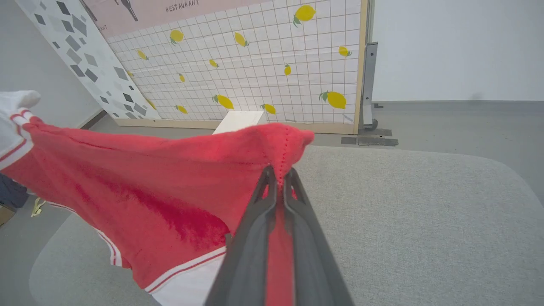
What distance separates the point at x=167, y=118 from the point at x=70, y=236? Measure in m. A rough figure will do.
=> approximately 1.04 m
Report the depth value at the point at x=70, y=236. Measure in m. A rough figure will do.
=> approximately 0.52 m
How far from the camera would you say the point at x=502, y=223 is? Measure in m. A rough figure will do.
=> approximately 0.33 m
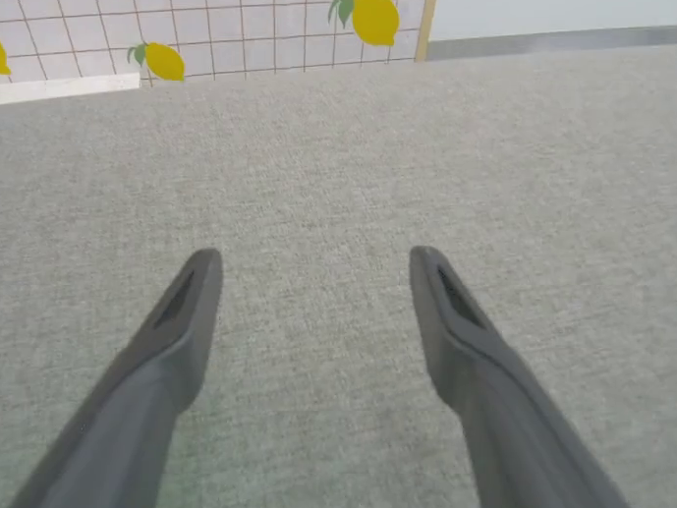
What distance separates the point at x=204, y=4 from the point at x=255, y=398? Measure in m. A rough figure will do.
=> approximately 0.69 m
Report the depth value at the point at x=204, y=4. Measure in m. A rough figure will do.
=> approximately 0.66 m
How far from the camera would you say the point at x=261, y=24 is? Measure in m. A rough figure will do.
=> approximately 0.70 m
